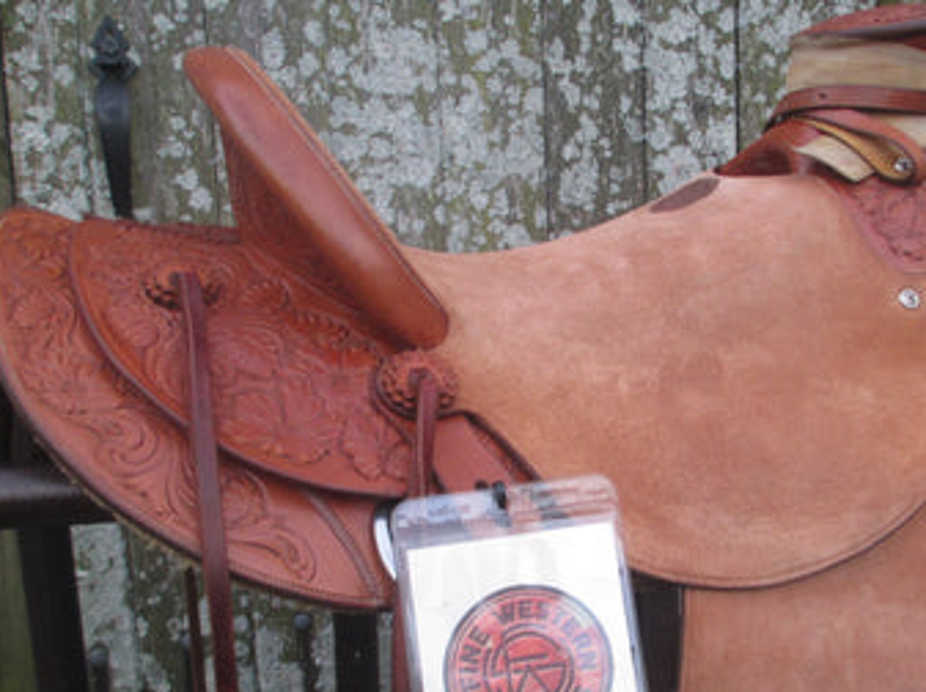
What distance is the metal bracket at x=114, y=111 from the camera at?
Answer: ~92.0 centimeters
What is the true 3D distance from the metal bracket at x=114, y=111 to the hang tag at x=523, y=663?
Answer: ~76.0 centimeters
